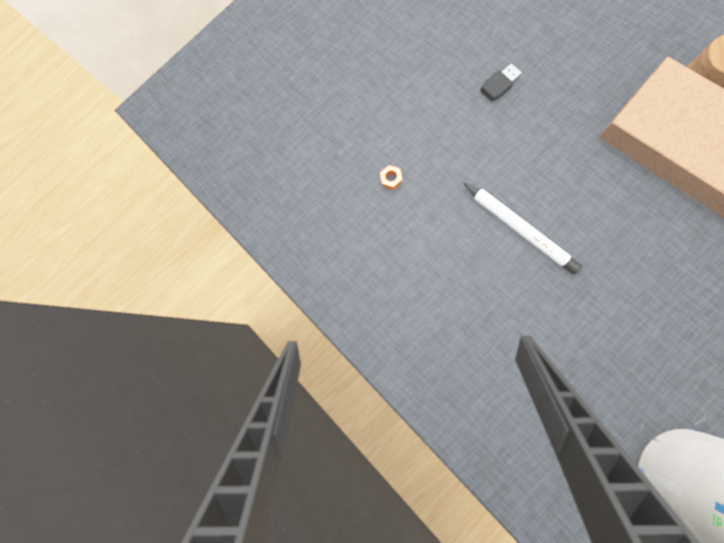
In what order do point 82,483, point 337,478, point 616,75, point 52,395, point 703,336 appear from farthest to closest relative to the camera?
point 337,478 > point 52,395 > point 82,483 > point 616,75 > point 703,336

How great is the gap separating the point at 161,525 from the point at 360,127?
428mm

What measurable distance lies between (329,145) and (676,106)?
267 millimetres

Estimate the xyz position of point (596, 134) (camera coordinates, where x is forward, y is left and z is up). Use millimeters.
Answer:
(306, -190, 111)

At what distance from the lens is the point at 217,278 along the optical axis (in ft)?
3.845

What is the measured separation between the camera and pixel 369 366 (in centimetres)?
29.3

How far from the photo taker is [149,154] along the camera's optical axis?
1.276 m

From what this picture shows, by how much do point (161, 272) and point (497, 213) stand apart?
1167 millimetres

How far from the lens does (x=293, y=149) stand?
0.333 meters

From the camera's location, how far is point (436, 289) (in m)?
0.298

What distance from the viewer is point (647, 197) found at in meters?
0.293

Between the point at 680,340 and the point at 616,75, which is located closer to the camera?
the point at 680,340

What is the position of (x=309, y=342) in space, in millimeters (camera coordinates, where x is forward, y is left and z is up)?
(1106, 155, -208)

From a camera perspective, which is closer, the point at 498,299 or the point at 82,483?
the point at 498,299

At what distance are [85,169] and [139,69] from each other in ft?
2.930

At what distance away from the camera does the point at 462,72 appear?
12.93 inches

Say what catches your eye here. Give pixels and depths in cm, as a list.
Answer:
- cylinder (711, 62): 27.9 cm
- nut (391, 172): 31.5 cm
- box (676, 132): 27.8 cm
- plug (500, 82): 31.4 cm
- pen (525, 229): 28.9 cm

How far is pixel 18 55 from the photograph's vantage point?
1.412 meters
